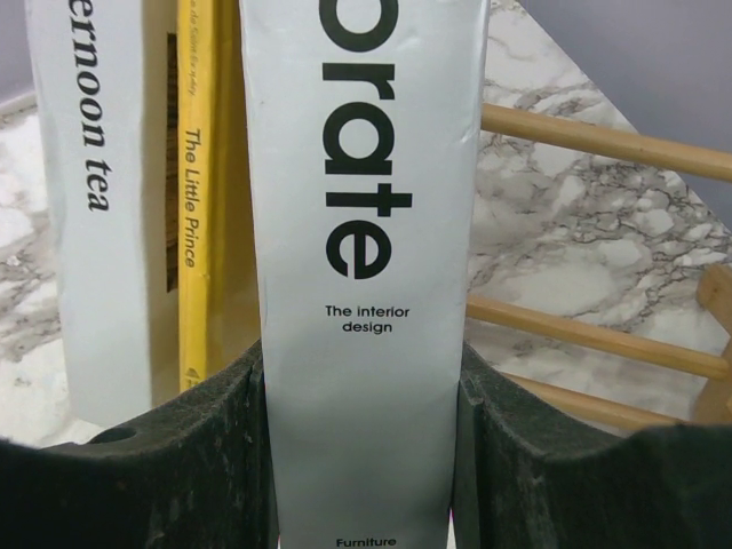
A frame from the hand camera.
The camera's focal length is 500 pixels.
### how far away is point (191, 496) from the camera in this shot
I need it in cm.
roughly 6.9 cm

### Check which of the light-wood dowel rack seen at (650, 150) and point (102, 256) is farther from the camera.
the light-wood dowel rack seen at (650, 150)

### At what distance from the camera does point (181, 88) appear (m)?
roughly 0.157 m

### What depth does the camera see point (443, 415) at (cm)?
roughly 10.3 cm

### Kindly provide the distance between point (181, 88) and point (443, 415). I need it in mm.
roughly 127 mm

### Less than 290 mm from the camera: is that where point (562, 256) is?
no

